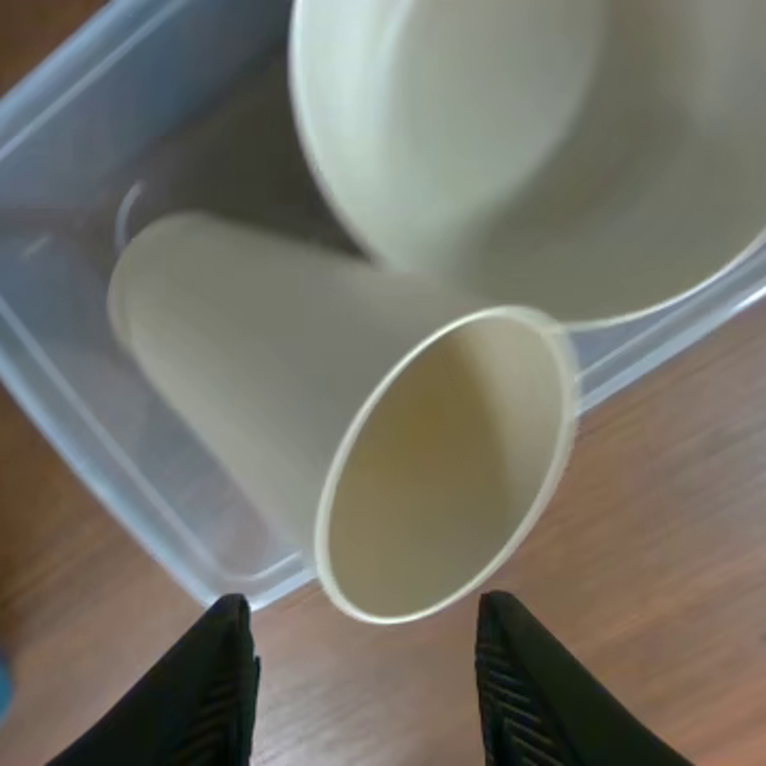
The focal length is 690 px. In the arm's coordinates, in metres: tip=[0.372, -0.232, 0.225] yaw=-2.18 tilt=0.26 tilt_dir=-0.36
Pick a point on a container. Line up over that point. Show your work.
Container: pixel (141, 130)
Going straight down, the gripper lands at: (395, 402)
Offset right in the picture ≈ -0.116 m
Offset up in the picture ≈ 0.098 m
Picture right, in the arm's axes = (cos(yaw), sin(yaw)) = (cos(-2.18), sin(-2.18)) = (-0.572, -0.820)
Picture up, in the arm's axes = (-sin(yaw), cos(yaw)) = (0.820, -0.572)
Move = offset right × picture right + offset up × picture up = -0.116 × (-0.572, -0.820) + 0.098 × (0.820, -0.572) = (0.147, 0.039) m
Target = tip + move = (0.372, -0.232) + (0.147, 0.039) = (0.519, -0.193) m
Length of the move = √(0.147² + 0.039²) = 0.152 m
Lined up to begin with (within 0.02 m)? 0.152 ≥ 0.02, so no
